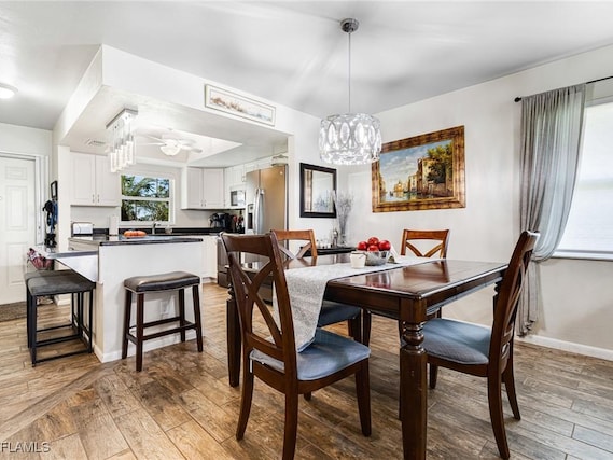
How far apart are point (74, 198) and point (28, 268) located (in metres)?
1.20

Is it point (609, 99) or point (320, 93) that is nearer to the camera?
point (609, 99)

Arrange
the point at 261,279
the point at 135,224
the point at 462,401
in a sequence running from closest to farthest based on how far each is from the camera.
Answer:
the point at 261,279 < the point at 462,401 < the point at 135,224

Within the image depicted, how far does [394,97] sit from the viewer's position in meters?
3.50

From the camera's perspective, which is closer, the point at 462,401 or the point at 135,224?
the point at 462,401

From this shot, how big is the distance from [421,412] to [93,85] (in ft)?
11.1

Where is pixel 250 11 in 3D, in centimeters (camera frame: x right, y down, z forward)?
(-38, -151, 211)

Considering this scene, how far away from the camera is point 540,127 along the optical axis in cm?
261

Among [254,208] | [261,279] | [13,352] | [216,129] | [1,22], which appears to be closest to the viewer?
[261,279]

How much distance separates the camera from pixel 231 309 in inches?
79.2

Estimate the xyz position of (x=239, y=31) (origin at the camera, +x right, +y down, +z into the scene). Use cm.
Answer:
(-50, -151, 233)

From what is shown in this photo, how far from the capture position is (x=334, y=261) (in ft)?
7.29

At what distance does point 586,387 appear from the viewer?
195 cm

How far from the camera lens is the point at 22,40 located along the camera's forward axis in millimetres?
2455

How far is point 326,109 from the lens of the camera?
12.6 feet

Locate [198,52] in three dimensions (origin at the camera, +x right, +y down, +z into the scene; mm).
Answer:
(-901, -1497, 2600)

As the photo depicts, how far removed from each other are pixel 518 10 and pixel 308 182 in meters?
2.64

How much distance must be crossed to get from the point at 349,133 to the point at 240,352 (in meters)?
1.82

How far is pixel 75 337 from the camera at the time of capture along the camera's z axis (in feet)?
9.54

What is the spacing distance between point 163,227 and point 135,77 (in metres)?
3.87

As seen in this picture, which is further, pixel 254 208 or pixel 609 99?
pixel 254 208

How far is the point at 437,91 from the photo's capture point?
3.29 metres

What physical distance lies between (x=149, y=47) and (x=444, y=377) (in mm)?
3433
